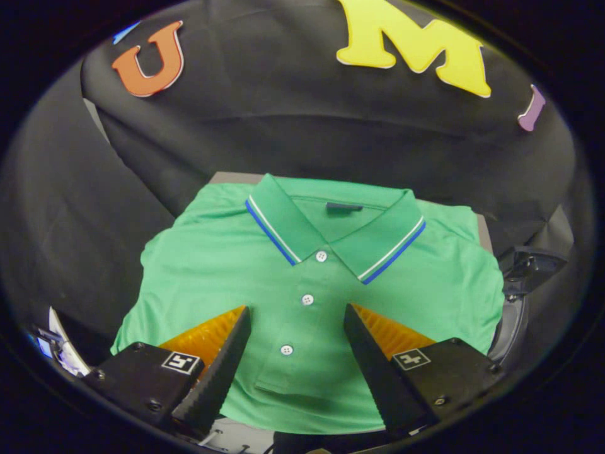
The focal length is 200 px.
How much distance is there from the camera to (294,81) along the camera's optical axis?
341 millimetres

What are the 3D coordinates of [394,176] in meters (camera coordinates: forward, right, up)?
(0.565, 0.284, 0.180)

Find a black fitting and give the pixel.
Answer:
(531, 267)

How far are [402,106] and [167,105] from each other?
661 mm

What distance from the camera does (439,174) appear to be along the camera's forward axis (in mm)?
516

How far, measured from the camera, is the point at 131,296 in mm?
714

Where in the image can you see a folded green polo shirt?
(241,272)

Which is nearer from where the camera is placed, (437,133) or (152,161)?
(437,133)

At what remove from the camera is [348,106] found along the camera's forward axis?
0.388m

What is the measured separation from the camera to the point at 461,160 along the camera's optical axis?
0.441 m

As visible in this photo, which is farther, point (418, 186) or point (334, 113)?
point (418, 186)

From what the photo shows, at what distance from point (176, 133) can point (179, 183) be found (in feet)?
1.008

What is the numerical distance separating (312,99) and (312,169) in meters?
0.262

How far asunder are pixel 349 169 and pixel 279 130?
0.241 metres

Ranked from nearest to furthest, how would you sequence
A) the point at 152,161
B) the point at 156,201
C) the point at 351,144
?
the point at 351,144 < the point at 152,161 < the point at 156,201

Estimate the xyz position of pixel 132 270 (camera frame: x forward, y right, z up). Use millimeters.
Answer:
(735, -871, -253)

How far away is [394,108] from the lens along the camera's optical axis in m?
0.363

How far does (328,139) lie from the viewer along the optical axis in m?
0.494

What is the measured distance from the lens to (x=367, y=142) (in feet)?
1.566
